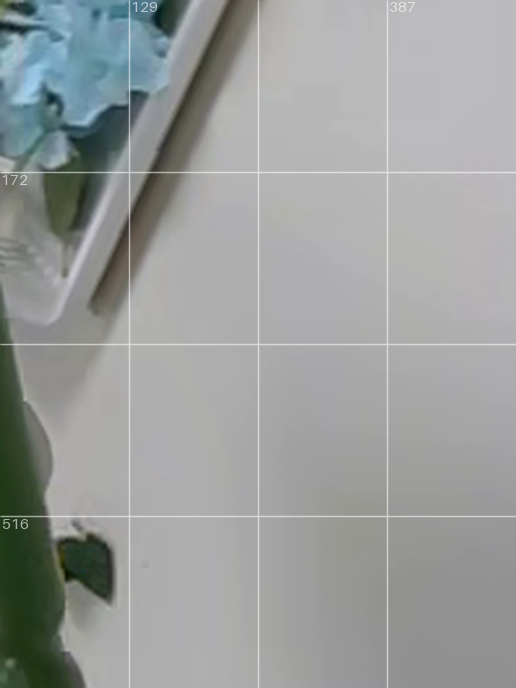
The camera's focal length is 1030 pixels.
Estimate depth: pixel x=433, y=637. 488 mm
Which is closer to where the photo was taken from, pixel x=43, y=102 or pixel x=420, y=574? Pixel x=420, y=574
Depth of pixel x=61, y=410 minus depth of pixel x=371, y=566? 298 mm
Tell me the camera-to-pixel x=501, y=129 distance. 533 mm
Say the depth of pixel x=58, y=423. 825 mm
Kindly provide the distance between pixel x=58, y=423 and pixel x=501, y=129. 443 mm
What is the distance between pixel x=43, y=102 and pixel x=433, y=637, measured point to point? 505 mm
